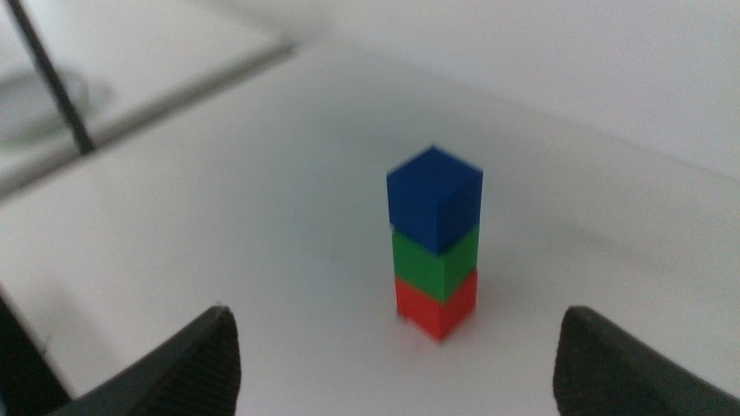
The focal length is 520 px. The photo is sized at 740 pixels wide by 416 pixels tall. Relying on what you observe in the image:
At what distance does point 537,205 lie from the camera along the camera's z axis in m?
0.55

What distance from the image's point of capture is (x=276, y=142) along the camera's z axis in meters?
0.67

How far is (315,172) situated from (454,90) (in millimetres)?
242

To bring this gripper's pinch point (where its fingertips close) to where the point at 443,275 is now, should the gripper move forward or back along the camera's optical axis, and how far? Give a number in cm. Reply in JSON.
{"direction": "forward", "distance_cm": 27.2}

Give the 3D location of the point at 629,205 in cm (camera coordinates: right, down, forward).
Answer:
(26.7, -0.2, 54.3)

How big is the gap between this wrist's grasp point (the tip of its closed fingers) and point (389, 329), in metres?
0.34

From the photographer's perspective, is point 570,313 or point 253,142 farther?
point 253,142

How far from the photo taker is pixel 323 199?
0.58 m

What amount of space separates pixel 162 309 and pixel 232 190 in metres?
0.17

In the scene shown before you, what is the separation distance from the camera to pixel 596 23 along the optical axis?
567 mm

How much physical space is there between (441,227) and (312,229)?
21.8 centimetres

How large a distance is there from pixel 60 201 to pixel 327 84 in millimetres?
375

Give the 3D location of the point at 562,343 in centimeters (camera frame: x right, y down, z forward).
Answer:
(4.2, 3.0, 11.6)

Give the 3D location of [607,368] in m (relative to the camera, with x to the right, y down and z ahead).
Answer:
(0.043, 0.029, 0.096)

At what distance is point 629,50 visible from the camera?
1.826 ft

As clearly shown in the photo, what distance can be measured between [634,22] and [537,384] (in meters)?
0.38

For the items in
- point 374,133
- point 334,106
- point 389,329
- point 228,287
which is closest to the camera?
point 389,329

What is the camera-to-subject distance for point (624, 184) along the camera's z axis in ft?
1.85

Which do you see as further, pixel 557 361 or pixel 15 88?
pixel 15 88

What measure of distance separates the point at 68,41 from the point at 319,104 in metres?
0.53

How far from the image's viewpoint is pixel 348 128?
2.224 feet

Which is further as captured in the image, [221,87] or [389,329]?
[221,87]

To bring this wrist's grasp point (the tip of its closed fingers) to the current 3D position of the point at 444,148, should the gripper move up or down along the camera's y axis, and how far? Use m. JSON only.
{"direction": "up", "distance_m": 0.102}

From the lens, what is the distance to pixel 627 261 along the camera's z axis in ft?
1.61

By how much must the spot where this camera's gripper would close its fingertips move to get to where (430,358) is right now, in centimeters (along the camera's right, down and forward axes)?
(4.3, 9.3, 31.2)

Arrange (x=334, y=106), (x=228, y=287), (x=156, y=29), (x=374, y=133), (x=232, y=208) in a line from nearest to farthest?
(x=228, y=287)
(x=232, y=208)
(x=374, y=133)
(x=334, y=106)
(x=156, y=29)

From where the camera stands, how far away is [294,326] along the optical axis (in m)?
0.47
